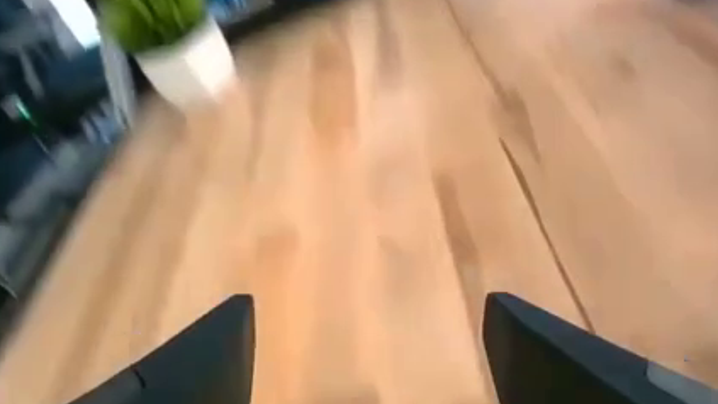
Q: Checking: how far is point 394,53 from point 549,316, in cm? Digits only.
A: 43.1
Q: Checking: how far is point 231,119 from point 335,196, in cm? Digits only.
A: 21.0
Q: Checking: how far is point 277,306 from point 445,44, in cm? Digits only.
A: 27.7
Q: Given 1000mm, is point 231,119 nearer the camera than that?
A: Yes.
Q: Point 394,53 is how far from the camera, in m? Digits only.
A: 0.498
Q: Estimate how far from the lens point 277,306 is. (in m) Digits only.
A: 0.299
